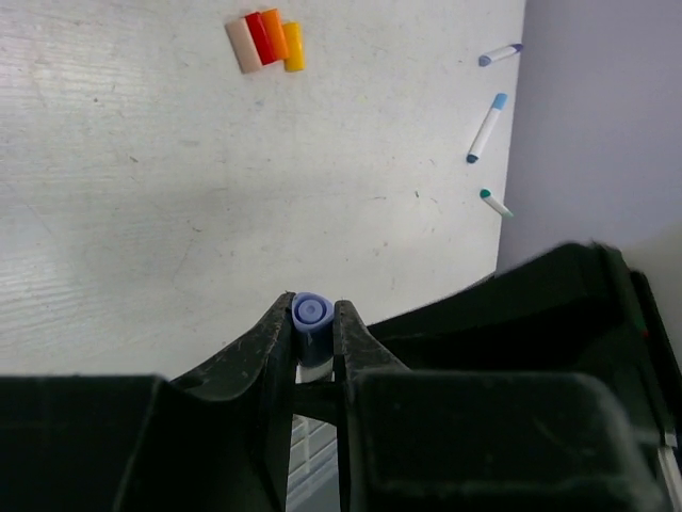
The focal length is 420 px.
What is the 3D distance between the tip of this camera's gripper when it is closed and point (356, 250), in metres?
0.26

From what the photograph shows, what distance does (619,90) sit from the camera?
0.59m

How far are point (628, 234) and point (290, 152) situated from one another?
56.8 cm

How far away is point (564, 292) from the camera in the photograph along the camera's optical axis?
12.6 centimetres

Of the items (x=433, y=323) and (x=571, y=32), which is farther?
(x=571, y=32)

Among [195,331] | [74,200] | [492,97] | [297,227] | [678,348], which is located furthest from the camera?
[492,97]

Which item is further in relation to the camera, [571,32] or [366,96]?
[571,32]

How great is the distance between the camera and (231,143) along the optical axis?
0.28 m

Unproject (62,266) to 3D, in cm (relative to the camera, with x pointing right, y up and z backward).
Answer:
(-14.0, -0.3, -21.4)

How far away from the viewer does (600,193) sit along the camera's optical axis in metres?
0.63

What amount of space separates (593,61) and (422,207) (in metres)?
0.38

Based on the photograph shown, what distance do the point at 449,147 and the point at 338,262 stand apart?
22.4 centimetres

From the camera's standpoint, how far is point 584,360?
0.12 m

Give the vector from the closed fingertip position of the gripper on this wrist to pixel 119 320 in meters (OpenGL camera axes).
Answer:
(-0.119, -0.019, -0.093)

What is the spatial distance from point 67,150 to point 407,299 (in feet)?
1.24

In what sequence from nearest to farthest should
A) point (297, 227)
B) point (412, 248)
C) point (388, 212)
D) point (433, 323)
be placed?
point (433, 323)
point (297, 227)
point (388, 212)
point (412, 248)

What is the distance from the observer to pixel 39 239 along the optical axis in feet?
0.67

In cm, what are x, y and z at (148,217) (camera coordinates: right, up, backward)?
(-10.8, 2.5, -24.3)

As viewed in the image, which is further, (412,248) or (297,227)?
(412,248)

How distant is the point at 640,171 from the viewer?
0.59 meters

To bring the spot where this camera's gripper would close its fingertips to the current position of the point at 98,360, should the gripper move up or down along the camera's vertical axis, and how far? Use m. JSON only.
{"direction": "down", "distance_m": 0.041}

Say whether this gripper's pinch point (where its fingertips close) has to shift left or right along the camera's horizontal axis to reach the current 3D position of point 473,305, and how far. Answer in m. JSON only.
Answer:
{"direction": "right", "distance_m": 0.054}

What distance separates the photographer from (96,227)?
0.22 m

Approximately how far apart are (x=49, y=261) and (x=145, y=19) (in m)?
0.14

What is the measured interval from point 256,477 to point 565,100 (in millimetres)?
726

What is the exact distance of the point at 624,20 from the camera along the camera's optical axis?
56.7 centimetres

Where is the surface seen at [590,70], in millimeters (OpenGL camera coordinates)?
(376, 275, -602)
